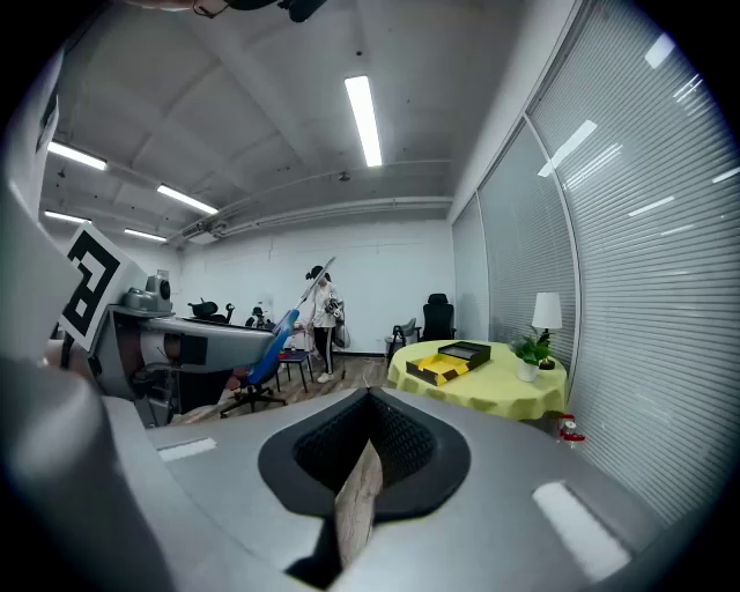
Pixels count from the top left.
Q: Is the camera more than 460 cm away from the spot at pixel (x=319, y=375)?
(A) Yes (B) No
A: B
